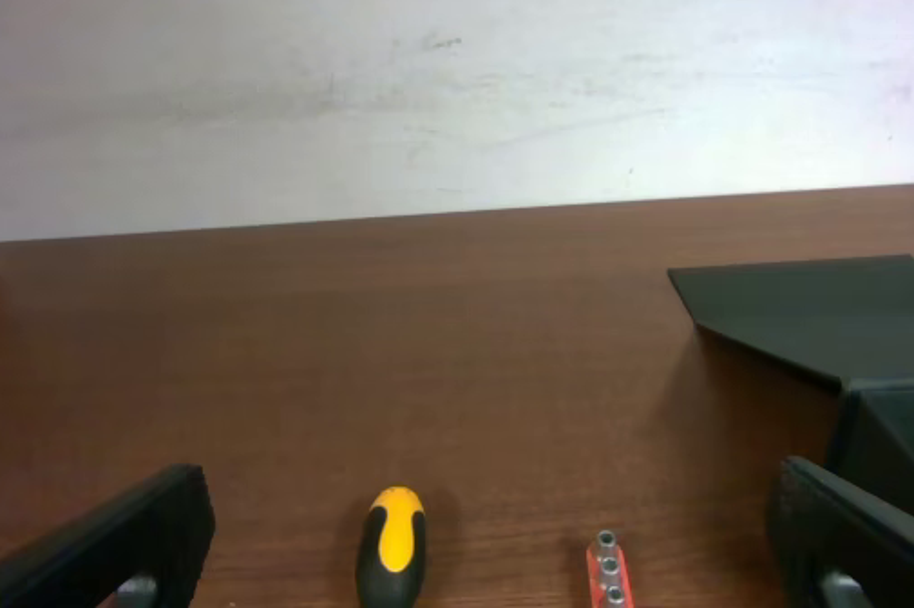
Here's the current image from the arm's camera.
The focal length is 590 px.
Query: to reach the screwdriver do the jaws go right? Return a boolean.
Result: False
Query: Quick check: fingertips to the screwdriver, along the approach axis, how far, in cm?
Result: 9.9 centimeters.
